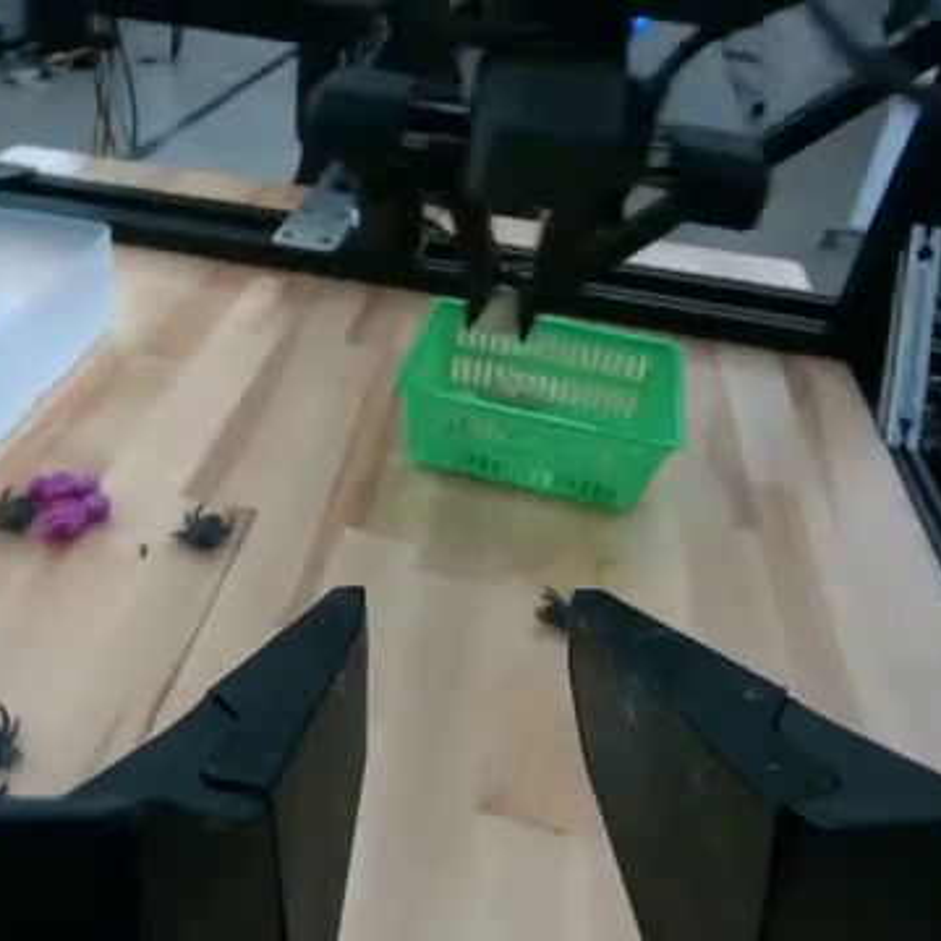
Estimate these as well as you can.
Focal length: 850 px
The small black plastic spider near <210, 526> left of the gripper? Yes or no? yes
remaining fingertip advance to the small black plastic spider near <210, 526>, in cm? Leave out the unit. 29
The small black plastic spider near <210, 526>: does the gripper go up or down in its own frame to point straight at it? down
